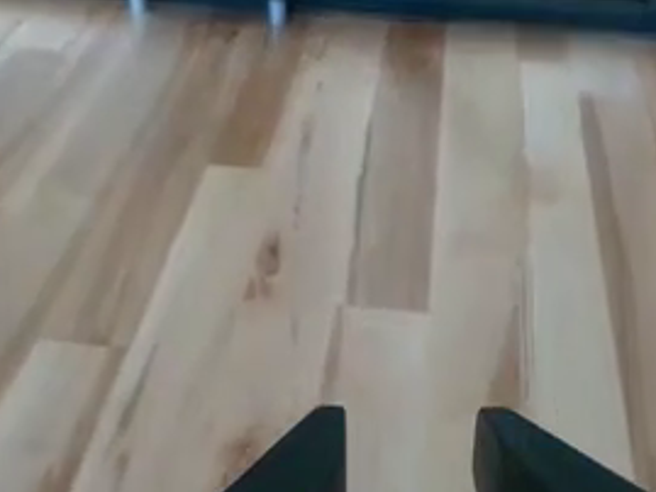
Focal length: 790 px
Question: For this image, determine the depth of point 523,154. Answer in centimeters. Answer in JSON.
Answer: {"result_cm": 47.4}

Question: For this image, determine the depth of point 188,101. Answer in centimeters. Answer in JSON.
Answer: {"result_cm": 51.5}

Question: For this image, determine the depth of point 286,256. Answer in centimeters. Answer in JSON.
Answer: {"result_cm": 40.4}

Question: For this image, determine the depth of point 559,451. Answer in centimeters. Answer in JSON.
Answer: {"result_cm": 8.8}

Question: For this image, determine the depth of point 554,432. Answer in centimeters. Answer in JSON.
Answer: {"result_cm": 32.3}

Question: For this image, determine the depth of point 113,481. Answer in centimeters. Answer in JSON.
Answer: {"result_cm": 30.4}

